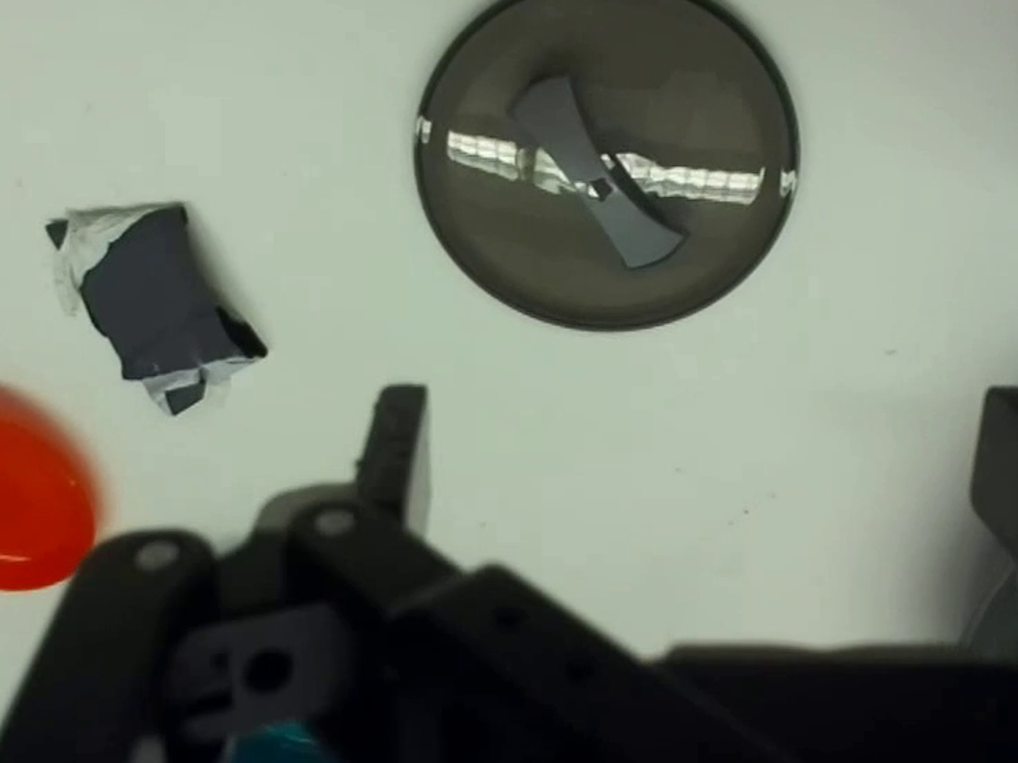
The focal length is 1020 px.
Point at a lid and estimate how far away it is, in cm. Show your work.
Position in the image: (605, 115)
Edges: (468, 274), (744, 29)
Apparent size = sqrt((744 - 468)^2 + (274 - 29)^2) = 369 px
Actual size: about 11.1 cm
Distance = focal length * actual size / apparent size = 1020 * 11.1 / 369 = 30.7 cm
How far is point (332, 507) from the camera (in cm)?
11.7
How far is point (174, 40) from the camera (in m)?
0.301
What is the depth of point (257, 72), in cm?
30.2
